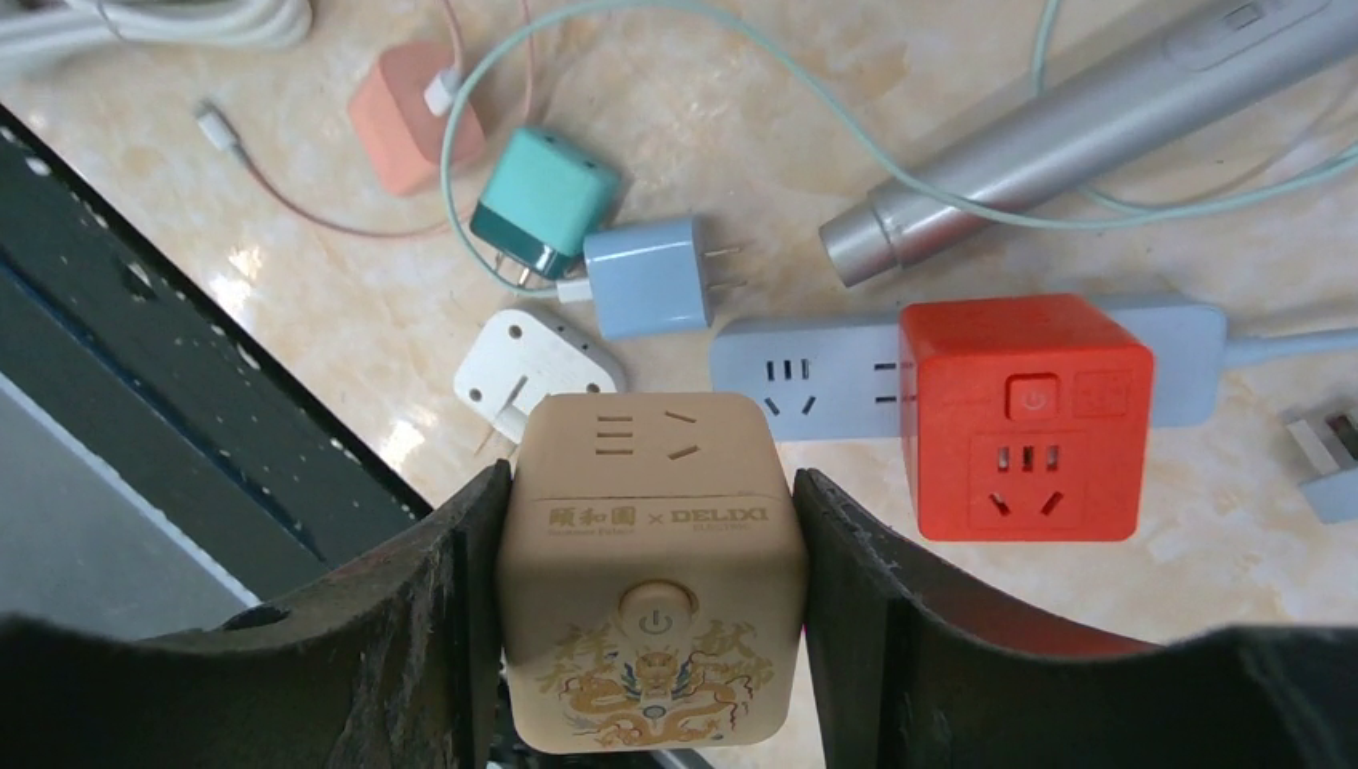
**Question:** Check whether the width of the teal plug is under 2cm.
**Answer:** No.

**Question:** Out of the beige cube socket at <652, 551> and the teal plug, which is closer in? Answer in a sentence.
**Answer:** Comparing the beige cube socket at <652, 551> with the teal plug, the nearer to the camera is the beige cube socket.

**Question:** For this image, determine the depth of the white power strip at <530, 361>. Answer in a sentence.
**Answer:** From where the picture was taken, the white power strip at <530, 361> is about 28.9cm away.

